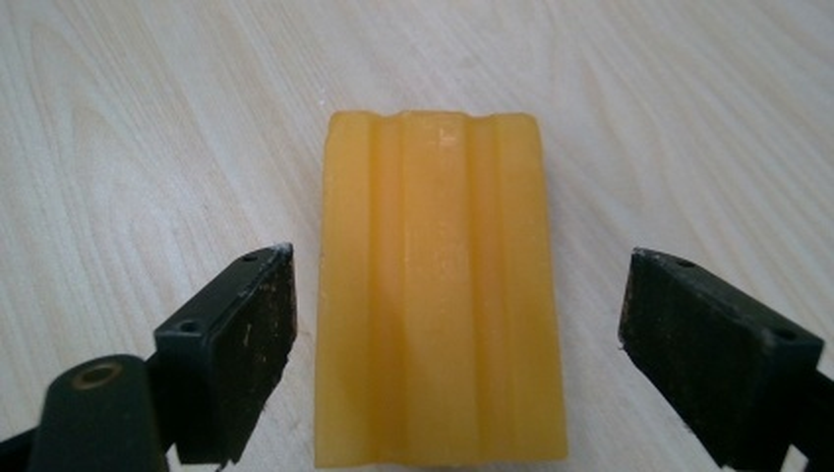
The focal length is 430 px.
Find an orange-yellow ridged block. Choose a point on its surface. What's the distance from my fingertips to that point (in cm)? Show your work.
Where the fingertips would meet: pixel (450, 260), depth ≈ 11.2 cm
Orange-yellow ridged block: pixel (439, 374), depth ≈ 12.1 cm
Forward = object depth − fingertip depth = 12.1 − 11.2 = 0.9 cm
Right of the fingertips ≈ -0.2 cm
Down from the fingertips ≈ 3.3 cm
Distance = √(forward² + right² + down²) = √(0.9² + (-0.2)² + 3.3²) = 3.4 cm
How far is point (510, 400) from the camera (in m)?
0.122
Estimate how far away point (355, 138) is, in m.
0.136
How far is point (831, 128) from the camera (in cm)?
17.7
